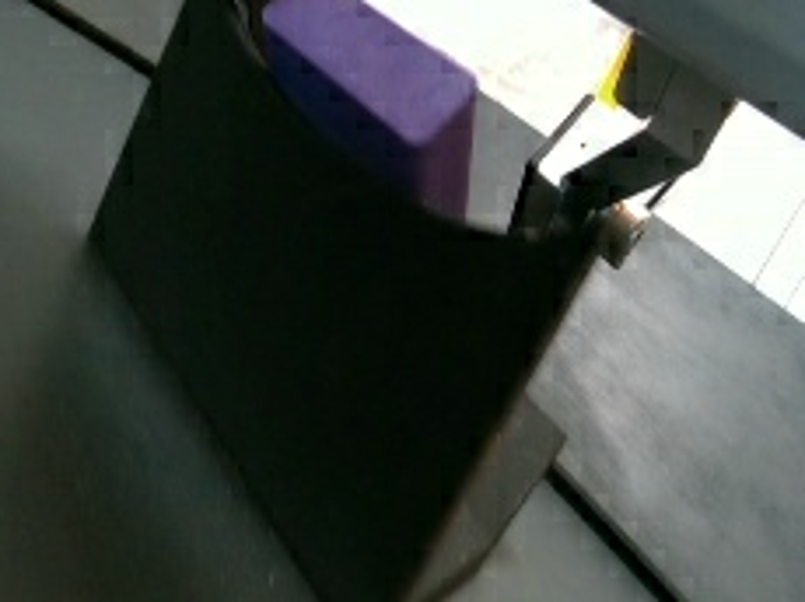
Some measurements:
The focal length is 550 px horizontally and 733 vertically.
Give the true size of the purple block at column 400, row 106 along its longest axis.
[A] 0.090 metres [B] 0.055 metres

B

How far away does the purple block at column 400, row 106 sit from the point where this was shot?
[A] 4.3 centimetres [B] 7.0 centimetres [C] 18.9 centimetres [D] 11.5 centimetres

D

